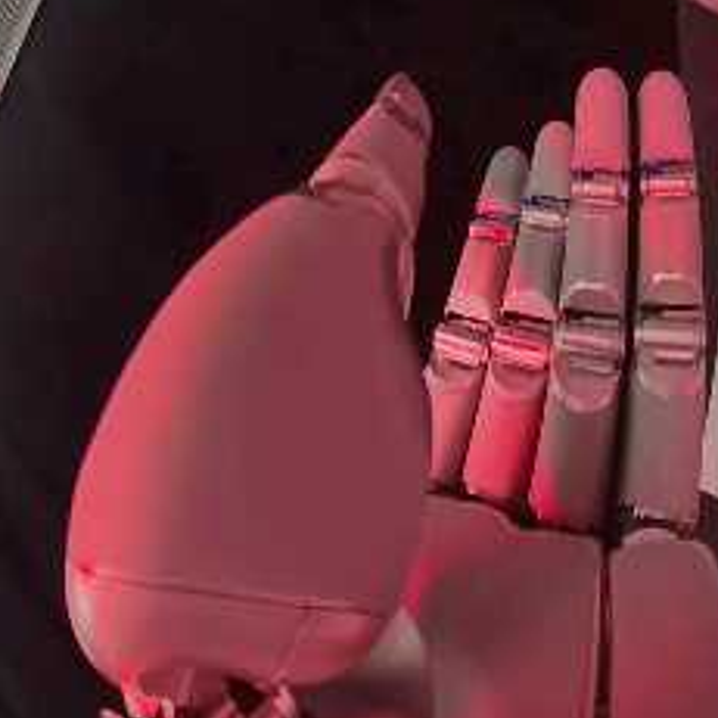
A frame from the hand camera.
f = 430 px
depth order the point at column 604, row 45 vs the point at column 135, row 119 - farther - the point at column 135, row 119
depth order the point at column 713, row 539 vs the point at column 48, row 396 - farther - the point at column 48, row 396
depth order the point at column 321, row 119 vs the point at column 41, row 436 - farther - the point at column 41, row 436
